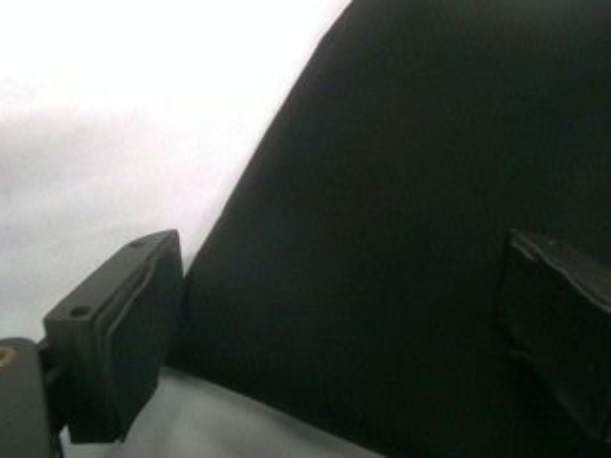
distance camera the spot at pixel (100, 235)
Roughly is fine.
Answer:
11 cm
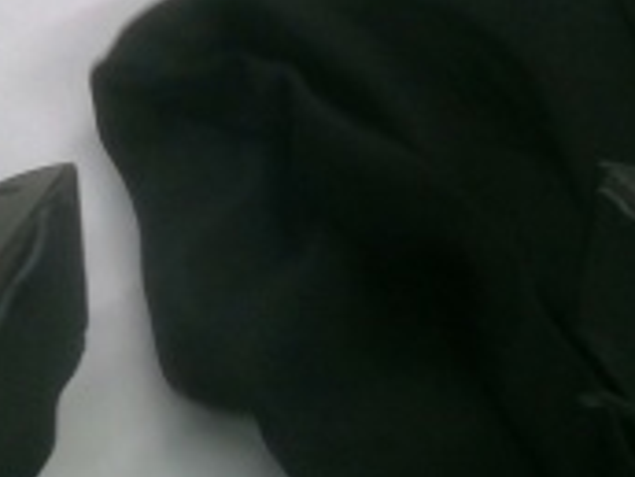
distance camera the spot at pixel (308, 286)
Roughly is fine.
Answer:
13 cm
